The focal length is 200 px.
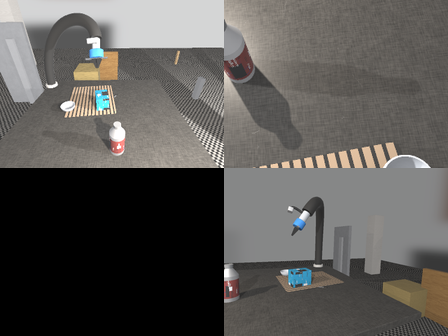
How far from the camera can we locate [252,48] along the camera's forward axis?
1.529 feet

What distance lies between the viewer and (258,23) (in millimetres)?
500

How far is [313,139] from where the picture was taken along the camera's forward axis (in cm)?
39.3

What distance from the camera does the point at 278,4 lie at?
53.2 centimetres
